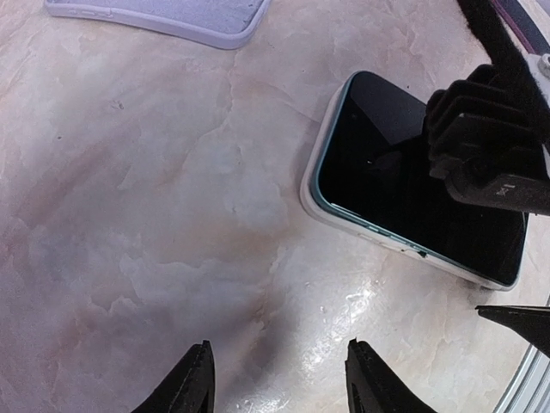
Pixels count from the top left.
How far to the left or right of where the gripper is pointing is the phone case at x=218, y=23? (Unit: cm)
Left by 3.4 cm

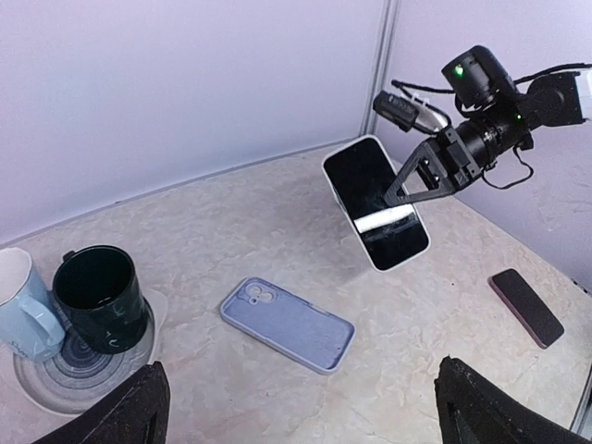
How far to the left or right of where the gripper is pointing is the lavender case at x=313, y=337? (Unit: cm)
Right by 1.8 cm

